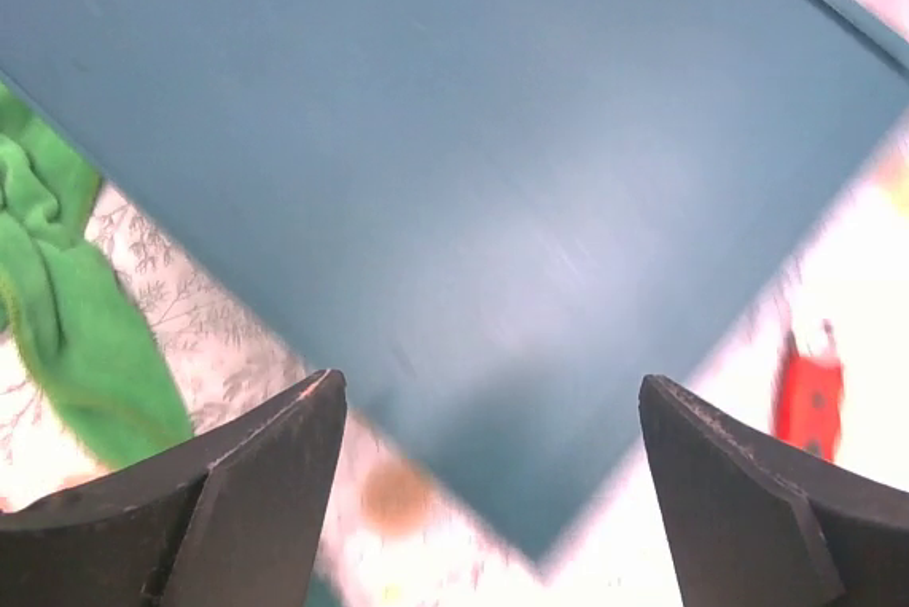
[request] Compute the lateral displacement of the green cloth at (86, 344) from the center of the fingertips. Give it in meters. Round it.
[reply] 0.23 to the left
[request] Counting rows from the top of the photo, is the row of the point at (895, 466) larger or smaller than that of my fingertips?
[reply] Larger.
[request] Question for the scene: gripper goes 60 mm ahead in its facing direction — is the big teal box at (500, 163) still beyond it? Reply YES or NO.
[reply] YES.
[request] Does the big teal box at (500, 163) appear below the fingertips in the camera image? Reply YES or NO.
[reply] NO.
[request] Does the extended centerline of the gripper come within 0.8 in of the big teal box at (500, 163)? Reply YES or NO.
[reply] YES.
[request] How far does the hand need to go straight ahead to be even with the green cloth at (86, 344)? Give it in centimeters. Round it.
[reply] 12
